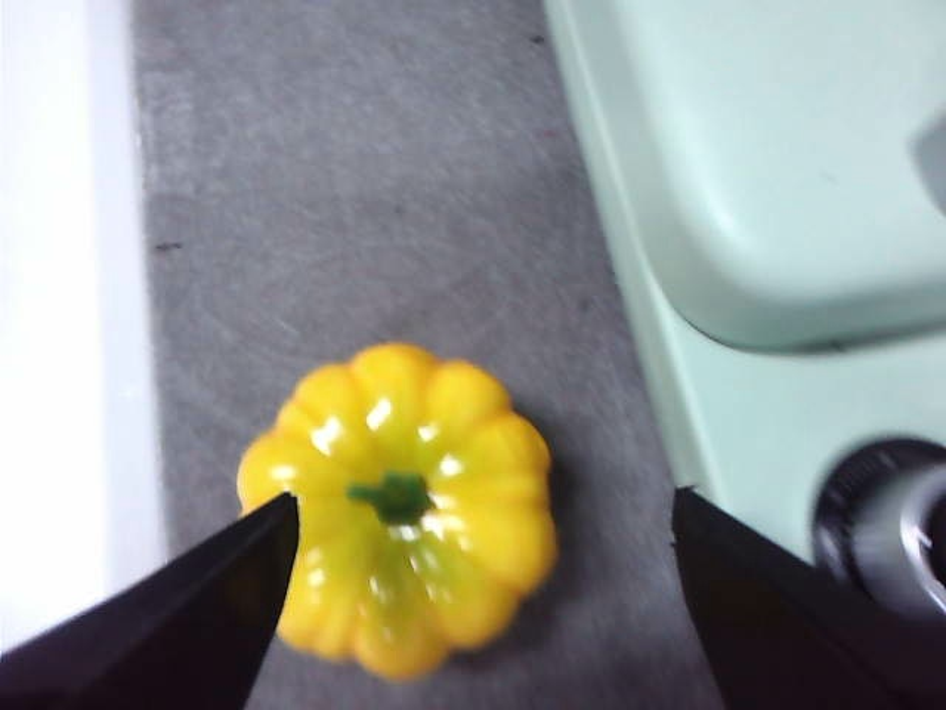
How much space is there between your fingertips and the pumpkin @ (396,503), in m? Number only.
0.040

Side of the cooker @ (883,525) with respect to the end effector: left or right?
right

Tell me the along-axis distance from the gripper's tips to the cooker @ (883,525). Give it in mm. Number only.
12

